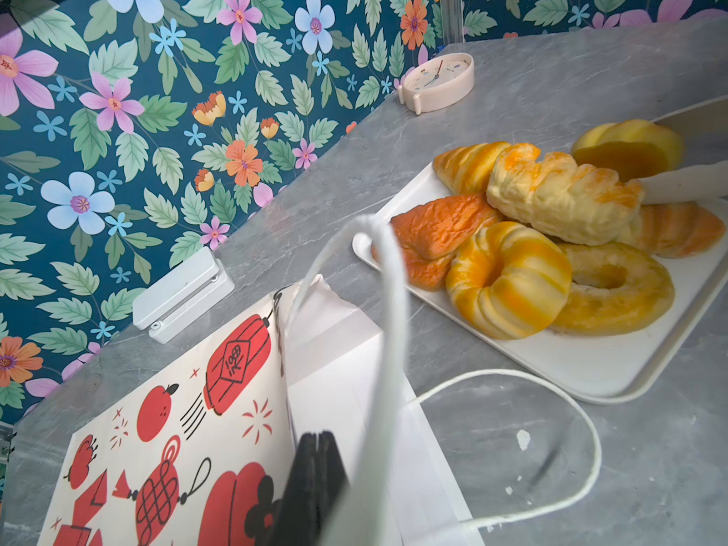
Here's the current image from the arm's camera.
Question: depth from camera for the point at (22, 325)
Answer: approx. 40.4 cm

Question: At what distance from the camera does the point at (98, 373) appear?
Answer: approx. 42.7 cm

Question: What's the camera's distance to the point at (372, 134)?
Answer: approx. 61.6 cm

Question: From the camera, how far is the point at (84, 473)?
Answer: approx. 23.2 cm

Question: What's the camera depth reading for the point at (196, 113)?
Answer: approx. 48.0 cm

